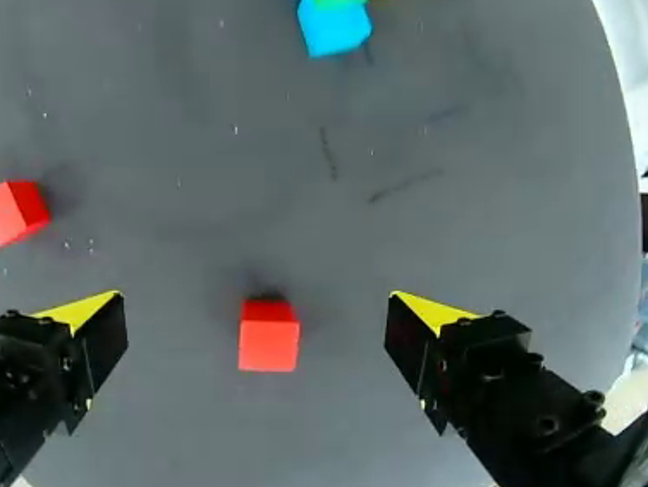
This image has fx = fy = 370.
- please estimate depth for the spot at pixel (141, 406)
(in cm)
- About 20.9cm.
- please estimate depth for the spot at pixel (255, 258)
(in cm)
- About 20.6cm.
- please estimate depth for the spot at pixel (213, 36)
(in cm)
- About 17.6cm.
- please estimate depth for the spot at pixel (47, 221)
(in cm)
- About 17.0cm.
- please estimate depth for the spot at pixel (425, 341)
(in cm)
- About 8.6cm.
